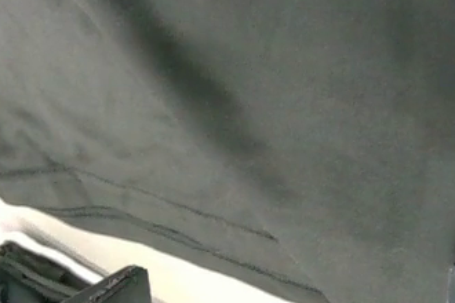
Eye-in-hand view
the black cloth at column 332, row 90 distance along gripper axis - 0.036 m
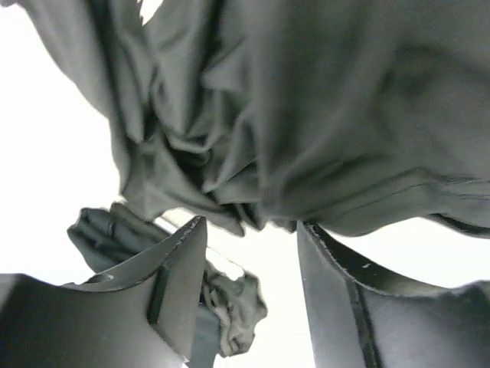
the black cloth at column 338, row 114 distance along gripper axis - 0.015 m
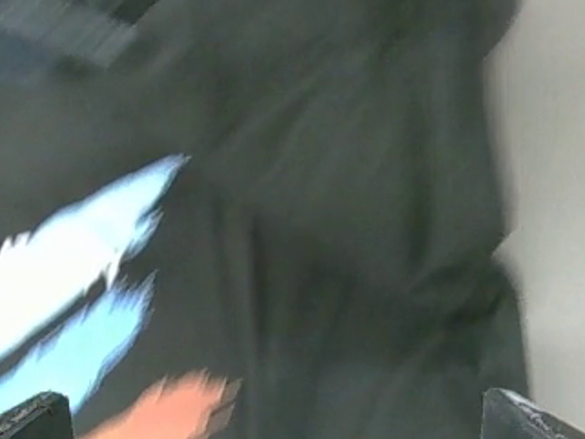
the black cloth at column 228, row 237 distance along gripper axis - 0.126 m
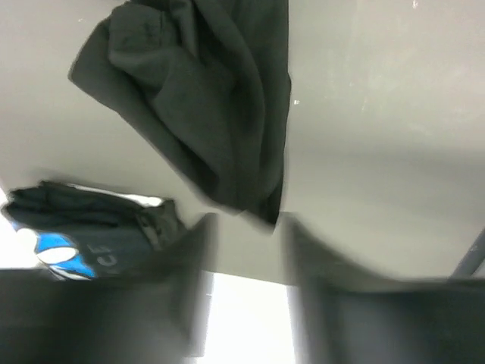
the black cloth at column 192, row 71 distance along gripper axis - 0.092 m
